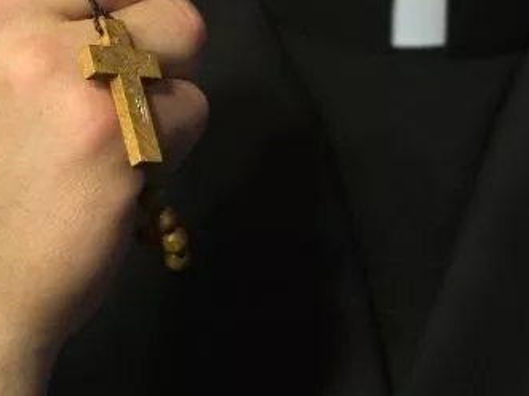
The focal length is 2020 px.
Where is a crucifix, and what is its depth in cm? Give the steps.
Location: (127, 87)
Edge pixels: (104, 18), (151, 162)
Span in pixels = √((151 − 104)² + (162 − 18)²) = 151 px
Actual span ≈ 4.4 cm
Depth = focal length × actual span / span in pixels = 2020 × 4.4 / 151 = 58.9 cm
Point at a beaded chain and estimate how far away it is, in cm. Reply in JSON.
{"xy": [99, 16], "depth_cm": 60.9}
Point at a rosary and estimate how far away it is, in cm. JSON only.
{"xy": [112, 55], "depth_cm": 59.1}
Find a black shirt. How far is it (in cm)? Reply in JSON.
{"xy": [401, 102], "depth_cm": 73.9}
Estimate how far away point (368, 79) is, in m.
0.74
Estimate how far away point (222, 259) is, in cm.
69.9
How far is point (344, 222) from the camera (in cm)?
70.8
